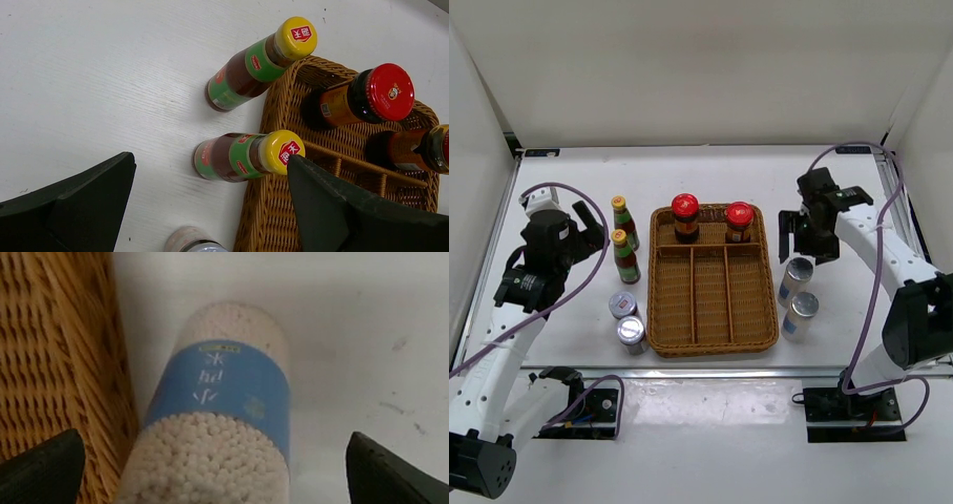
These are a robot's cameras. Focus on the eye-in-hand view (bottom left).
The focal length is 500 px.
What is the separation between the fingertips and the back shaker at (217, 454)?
It's 0.3 in.

